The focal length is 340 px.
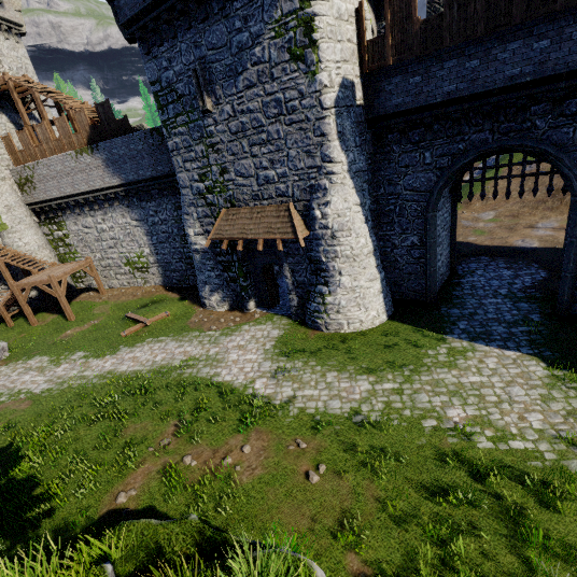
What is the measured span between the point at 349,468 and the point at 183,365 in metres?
9.23

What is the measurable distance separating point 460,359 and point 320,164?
904 cm

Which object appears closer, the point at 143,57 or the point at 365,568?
the point at 365,568

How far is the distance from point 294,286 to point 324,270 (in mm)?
2412

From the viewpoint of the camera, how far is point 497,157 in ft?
51.9

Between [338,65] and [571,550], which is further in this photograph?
[338,65]

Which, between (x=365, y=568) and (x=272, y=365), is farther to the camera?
(x=272, y=365)

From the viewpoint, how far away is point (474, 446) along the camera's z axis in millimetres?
8994

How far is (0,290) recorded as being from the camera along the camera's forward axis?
26.4 meters

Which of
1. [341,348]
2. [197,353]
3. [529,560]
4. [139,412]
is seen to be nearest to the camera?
[529,560]

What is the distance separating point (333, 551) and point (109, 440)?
8.28 metres

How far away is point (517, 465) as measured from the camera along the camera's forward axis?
8297 millimetres

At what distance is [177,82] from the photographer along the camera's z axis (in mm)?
16389

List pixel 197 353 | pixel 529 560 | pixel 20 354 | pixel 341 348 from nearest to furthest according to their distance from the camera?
pixel 529 560
pixel 341 348
pixel 197 353
pixel 20 354

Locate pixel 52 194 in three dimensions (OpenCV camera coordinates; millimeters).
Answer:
(-17273, -6802, 25196)

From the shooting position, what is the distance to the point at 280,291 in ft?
71.5

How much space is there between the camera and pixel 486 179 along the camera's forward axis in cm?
1638

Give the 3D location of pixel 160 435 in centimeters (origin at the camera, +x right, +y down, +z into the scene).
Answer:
(-438, 506, 1140)

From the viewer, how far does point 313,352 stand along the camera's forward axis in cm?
1456

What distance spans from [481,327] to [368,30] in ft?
41.1

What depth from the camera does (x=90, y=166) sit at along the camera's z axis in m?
23.0

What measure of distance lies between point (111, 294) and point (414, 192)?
22333mm

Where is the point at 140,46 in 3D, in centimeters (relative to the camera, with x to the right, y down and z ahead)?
(-699, -1130, 1680)
